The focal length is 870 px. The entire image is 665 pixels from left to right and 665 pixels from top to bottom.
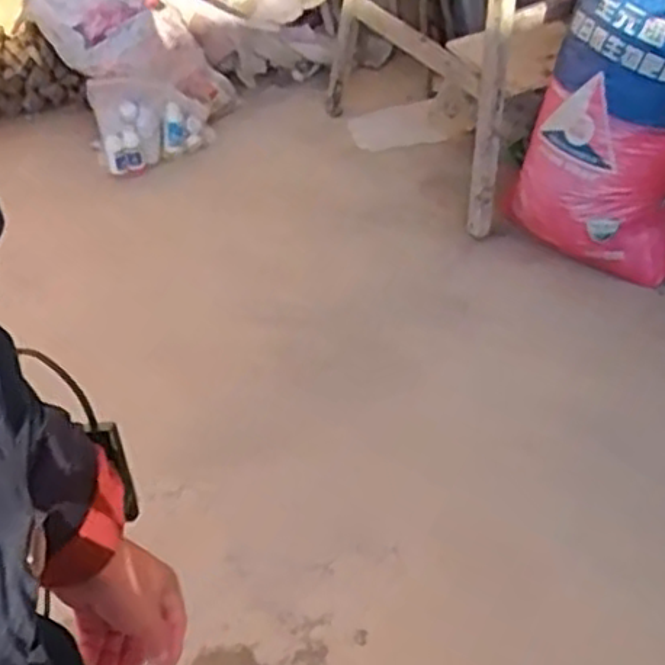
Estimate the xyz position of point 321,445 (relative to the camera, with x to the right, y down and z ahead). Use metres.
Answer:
(-0.019, 0.204, 1.565)

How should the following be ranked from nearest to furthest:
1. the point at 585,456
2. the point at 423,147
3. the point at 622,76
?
the point at 585,456, the point at 622,76, the point at 423,147

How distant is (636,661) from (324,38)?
71.71 inches

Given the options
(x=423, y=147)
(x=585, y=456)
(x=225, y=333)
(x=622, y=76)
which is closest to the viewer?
(x=585, y=456)

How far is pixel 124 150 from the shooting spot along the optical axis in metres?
2.20

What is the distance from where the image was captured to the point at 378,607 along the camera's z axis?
1316 millimetres

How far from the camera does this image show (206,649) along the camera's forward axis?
1.30m

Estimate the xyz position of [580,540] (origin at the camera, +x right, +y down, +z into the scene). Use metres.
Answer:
(0.409, 0.344, 1.399)

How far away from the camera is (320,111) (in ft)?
7.80

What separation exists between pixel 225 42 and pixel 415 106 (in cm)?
58.1

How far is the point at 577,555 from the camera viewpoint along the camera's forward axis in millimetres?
1383

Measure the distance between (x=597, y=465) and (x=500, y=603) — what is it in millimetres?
313

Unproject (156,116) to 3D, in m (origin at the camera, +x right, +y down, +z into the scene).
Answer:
(-0.437, -0.535, 2.204)

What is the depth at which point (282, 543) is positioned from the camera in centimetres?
141.6

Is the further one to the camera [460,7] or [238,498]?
[460,7]

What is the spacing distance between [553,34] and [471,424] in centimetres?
88.4

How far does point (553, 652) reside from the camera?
1.26 metres

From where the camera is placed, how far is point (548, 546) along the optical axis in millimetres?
1401

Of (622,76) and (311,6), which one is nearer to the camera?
(622,76)

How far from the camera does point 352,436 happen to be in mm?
1576

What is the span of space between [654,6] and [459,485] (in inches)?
35.03

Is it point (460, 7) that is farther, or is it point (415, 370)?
point (460, 7)

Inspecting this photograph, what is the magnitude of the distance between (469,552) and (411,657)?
0.21 m
